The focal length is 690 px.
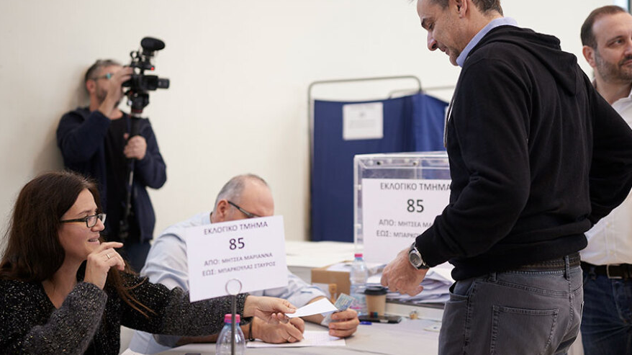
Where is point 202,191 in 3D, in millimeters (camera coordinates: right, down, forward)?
(-681, 87, 4183)

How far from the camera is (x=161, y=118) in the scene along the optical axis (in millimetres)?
3897

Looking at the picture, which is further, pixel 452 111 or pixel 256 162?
pixel 256 162

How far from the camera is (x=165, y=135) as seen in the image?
155 inches

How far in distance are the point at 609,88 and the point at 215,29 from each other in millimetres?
2733

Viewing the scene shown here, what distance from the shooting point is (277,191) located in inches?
189

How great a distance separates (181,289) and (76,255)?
344 mm

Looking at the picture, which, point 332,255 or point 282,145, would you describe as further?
point 282,145

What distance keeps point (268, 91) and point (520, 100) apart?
355 centimetres

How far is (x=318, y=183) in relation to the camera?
16.2ft

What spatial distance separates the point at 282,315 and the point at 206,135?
2.49 metres

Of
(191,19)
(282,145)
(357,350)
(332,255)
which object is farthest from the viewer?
(282,145)

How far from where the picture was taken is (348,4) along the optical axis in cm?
526

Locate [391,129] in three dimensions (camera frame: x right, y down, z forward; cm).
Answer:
(50, -32, 457)

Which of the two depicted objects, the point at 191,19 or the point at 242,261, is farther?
the point at 191,19

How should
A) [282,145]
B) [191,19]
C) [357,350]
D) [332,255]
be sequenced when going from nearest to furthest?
1. [357,350]
2. [332,255]
3. [191,19]
4. [282,145]

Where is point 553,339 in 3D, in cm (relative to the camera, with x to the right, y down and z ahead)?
(45, 31, 130)

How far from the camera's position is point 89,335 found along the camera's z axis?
1497mm

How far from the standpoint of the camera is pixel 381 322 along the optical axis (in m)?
2.19

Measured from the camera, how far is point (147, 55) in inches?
126

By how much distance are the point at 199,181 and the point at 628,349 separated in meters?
2.75

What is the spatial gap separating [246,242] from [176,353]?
2.04 ft

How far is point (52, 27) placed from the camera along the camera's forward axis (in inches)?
130
